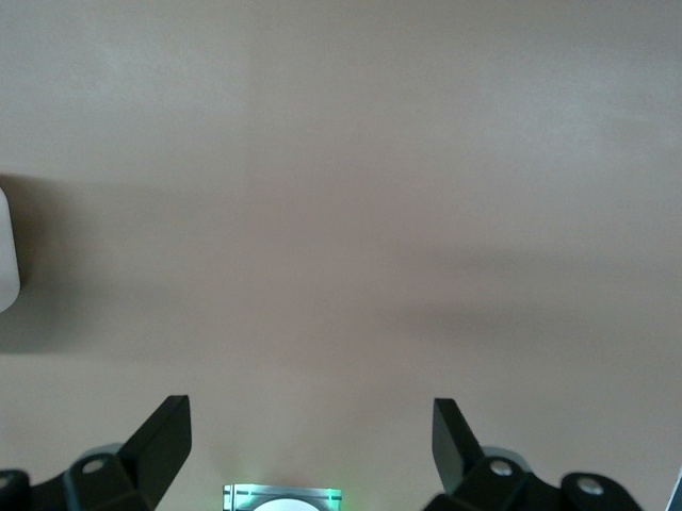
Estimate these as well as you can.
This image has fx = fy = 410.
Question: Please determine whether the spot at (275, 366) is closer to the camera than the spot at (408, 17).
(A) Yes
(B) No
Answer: (B) No

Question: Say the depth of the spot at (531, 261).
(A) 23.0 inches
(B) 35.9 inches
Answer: (A) 23.0 inches

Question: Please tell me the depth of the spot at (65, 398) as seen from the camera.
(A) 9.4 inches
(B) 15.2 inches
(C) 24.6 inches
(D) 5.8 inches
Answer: (C) 24.6 inches

